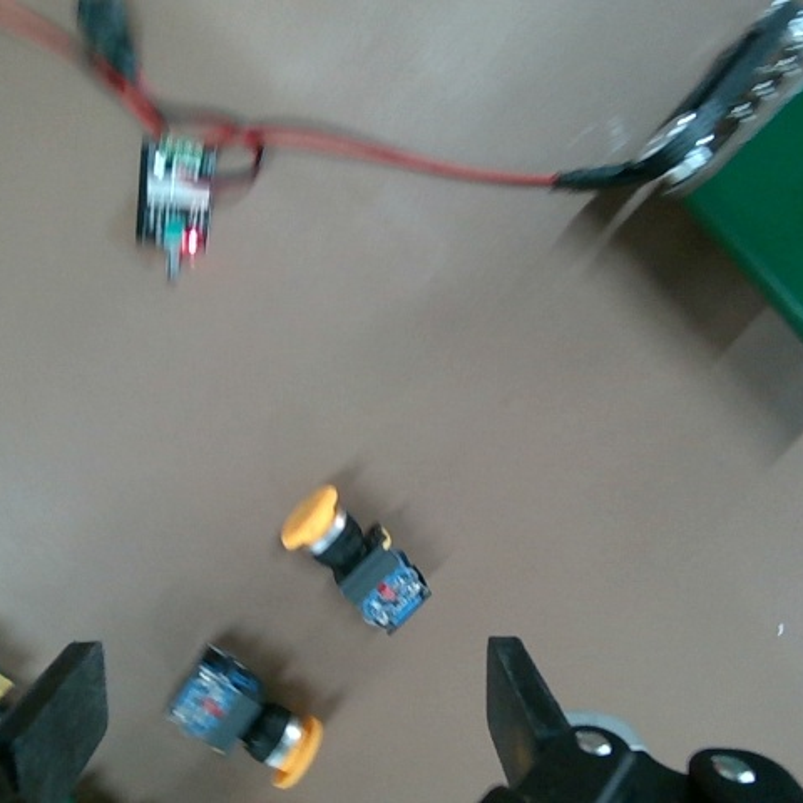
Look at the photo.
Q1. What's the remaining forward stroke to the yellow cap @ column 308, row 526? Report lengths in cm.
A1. 16.2

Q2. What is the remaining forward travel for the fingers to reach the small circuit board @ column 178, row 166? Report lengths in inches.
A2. 6.7

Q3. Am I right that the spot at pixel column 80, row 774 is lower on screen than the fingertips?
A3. yes

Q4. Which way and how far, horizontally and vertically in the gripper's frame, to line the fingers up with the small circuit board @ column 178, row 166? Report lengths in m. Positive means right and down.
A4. (-0.071, -0.168)

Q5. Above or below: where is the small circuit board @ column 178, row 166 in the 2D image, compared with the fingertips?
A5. above

